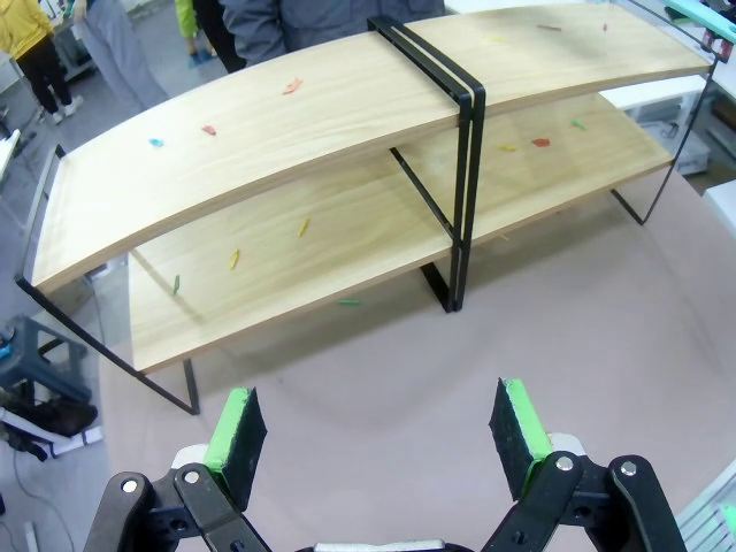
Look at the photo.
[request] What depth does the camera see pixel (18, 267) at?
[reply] 27.0 centimeters.
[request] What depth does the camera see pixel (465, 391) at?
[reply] 53.7 centimeters.
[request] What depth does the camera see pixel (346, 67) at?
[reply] 37.9 centimeters.
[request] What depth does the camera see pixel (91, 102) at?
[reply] 285.5 centimeters.
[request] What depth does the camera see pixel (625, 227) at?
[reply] 64.2 centimeters.
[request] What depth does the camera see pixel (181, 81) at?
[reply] 272.6 centimeters.
